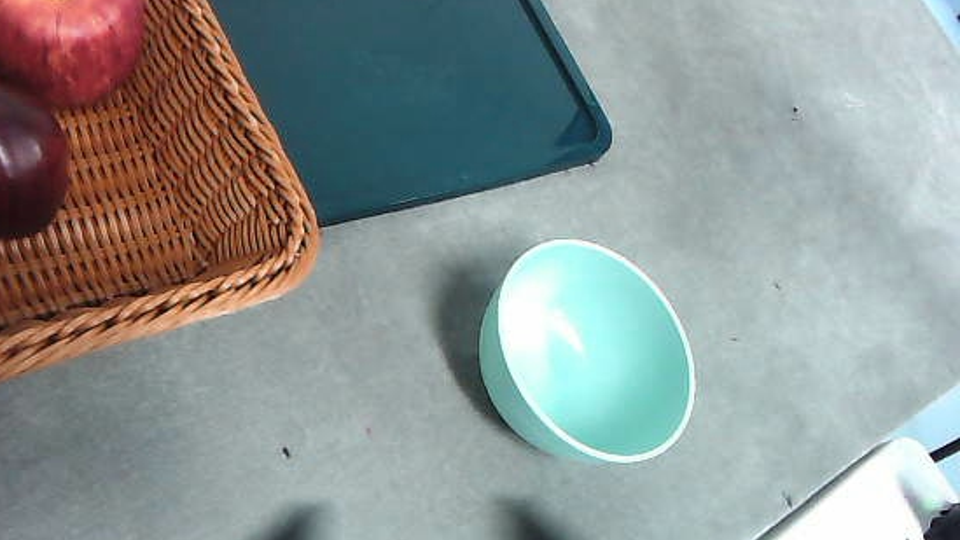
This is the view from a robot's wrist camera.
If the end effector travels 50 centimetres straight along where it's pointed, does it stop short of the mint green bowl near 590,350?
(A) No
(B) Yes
(A) No
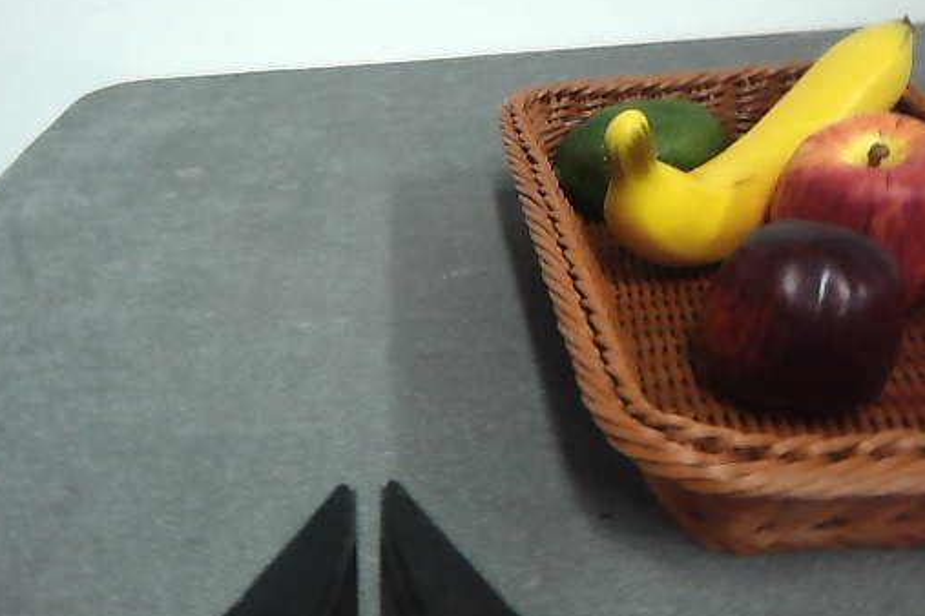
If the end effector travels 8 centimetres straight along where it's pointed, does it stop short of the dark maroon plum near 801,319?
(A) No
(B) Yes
(B) Yes
